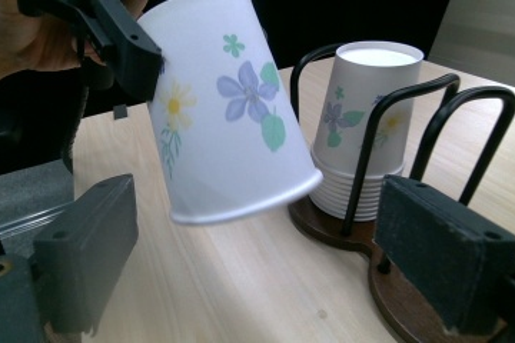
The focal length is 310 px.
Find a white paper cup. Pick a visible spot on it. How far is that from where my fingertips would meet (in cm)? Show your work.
Where the fingertips would meet: at (252, 189), depth ~ 11.2 cm
White paper cup: at (241, 169), depth ~ 11.1 cm
Ahead = object depth - fingertip depth = 11.1 - 11.2 = -0.1 cm
Right of the fingertips ~ -0.4 cm
Down from the fingertips ~ -0.7 cm
Total distance = sqrt(ahead**2 + right**2 + down**2) = sqrt((-0.1)**2 + (-0.4)**2 + (-0.7)**2) = 0.8 cm
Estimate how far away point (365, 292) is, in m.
0.21
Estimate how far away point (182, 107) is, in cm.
11.4
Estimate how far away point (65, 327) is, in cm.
6.7
